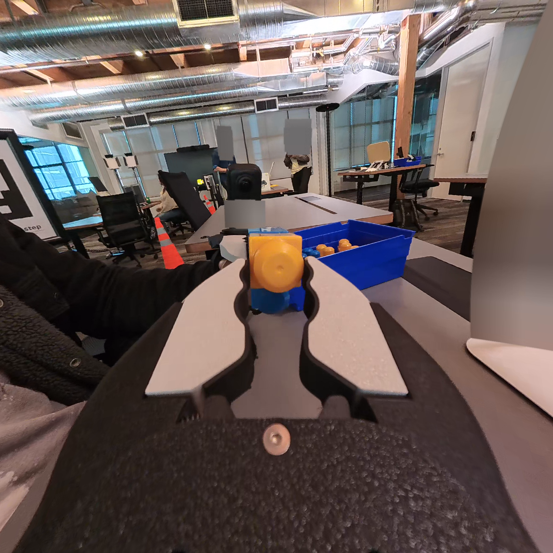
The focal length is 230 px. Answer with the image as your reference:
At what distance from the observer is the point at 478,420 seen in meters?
0.23

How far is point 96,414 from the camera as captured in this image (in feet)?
0.19

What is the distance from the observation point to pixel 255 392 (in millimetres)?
290

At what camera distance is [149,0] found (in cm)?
280.9

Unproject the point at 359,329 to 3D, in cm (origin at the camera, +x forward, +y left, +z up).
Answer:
(8.2, -2.9, -1.9)

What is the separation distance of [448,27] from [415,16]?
0.53m

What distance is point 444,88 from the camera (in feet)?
15.00

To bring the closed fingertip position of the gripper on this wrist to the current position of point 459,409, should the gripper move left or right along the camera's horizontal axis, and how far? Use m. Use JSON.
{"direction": "right", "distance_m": 0.046}

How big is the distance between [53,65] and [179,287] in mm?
5315

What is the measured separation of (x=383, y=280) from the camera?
502 mm

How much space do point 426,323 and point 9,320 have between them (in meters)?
0.57

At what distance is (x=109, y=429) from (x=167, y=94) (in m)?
6.28

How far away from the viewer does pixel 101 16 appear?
255.3 centimetres

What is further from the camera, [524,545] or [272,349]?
[272,349]

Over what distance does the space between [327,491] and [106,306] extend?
466 mm

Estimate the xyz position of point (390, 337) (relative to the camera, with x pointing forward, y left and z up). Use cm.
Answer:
(7.9, -3.9, -2.1)

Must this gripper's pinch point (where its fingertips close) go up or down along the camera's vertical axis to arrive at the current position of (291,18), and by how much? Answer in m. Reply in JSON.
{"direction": "up", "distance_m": 3.144}

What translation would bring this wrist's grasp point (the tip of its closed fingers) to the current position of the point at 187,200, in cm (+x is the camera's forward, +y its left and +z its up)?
(100.0, 43.8, 36.4)

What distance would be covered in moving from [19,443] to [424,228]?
3905 mm

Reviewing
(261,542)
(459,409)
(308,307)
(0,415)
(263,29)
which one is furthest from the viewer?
(263,29)

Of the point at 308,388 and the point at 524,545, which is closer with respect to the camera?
the point at 524,545

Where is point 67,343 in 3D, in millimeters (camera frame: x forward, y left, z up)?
(318, 286, -92)

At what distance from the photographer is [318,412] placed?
0.26 metres

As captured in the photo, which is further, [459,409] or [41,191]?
[41,191]

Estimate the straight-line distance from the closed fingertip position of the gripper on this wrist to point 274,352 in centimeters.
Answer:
24.0

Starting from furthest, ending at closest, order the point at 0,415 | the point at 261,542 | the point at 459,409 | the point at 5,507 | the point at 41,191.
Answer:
1. the point at 41,191
2. the point at 0,415
3. the point at 5,507
4. the point at 459,409
5. the point at 261,542

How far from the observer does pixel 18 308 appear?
29.0 cm
